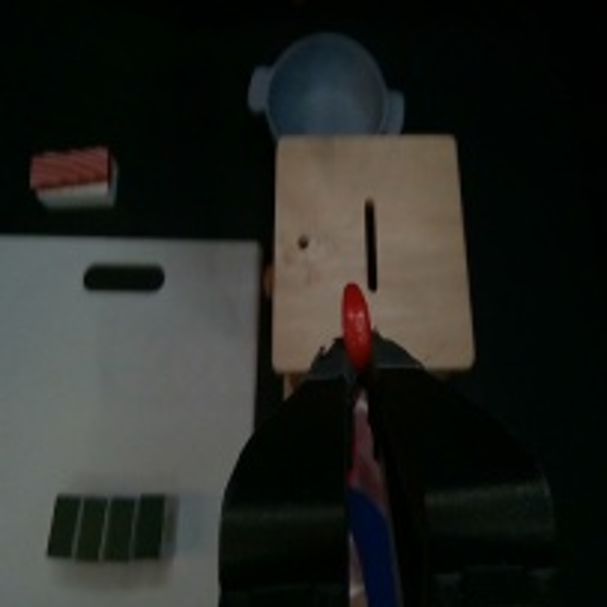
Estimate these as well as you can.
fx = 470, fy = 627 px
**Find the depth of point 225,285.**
485 mm

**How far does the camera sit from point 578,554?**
401 mm

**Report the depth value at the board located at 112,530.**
390 mm

